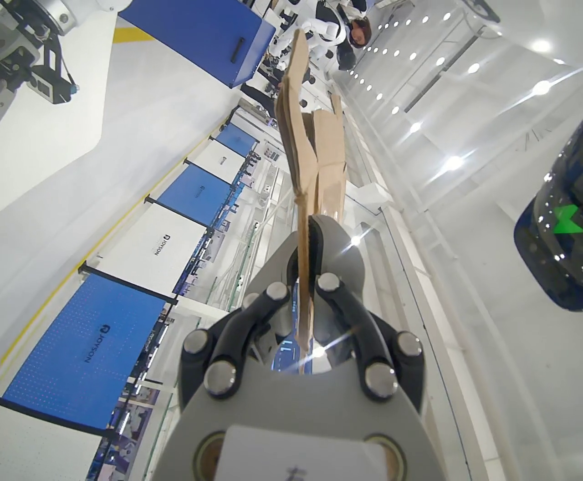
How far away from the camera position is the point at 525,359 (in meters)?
2.372

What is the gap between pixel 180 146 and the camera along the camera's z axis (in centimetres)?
404.4

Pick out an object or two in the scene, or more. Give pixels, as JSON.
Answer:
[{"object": "carton", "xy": [297, 136]}]

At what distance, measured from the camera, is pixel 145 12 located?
1056 millimetres

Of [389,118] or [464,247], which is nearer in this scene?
[464,247]

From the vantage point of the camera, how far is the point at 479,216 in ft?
10.951

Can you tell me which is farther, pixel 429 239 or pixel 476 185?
pixel 429 239

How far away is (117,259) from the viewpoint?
2.903m

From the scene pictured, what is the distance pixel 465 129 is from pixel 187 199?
5.366 metres

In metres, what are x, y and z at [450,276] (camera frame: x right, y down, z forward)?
(2.472, 0.796, 3.546)

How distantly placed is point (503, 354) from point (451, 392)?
0.809 m

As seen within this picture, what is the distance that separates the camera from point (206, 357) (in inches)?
2.62

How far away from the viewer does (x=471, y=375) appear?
2.794m

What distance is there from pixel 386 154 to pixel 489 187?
297.6cm

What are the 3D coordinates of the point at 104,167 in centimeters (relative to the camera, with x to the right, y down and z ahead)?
(-201.8, -62.2, 210.0)

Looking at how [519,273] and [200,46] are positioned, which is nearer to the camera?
[200,46]

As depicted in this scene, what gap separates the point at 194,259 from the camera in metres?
3.742

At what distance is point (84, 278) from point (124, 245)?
0.646 metres
